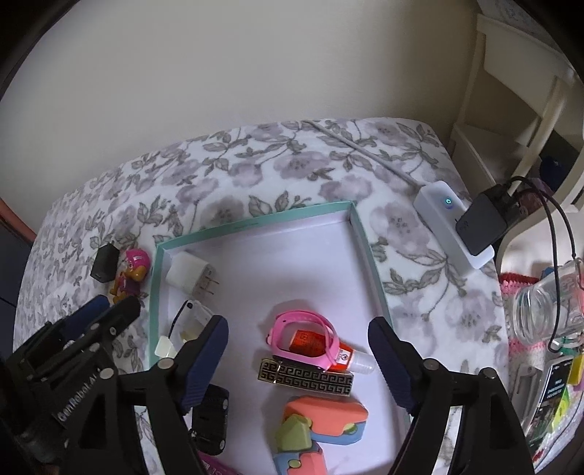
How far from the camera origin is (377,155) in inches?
11.51

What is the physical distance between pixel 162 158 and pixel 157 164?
1.9 centimetres

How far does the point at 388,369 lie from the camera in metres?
0.08

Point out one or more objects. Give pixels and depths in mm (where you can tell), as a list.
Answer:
- pink watch [298, 356]: 159 mm
- teal-rimmed box [255, 222]: 234 mm
- colourful block toy [317, 427]: 143 mm
- black toy car [212, 417]: 149 mm
- glass jar [547, 307]
- white watch [190, 321]: 182 mm

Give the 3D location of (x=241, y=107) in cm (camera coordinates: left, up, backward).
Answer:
(10.3, 28.0, -34.3)

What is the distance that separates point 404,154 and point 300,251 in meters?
0.23

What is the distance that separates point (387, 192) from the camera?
0.26 meters

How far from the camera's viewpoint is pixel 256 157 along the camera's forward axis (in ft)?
1.04

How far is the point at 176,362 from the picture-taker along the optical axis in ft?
0.23

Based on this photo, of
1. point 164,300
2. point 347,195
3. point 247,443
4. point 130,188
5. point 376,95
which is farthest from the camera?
point 130,188

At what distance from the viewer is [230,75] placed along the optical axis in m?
0.29

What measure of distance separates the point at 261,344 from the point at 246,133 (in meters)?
0.34

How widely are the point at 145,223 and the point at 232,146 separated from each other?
0.631 feet

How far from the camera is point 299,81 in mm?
304

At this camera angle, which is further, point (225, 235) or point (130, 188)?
point (130, 188)

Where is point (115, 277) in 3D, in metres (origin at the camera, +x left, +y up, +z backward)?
(0.274, -0.030, -0.258)

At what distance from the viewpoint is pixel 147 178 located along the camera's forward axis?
0.35m

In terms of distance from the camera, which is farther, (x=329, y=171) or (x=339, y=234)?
(x=329, y=171)
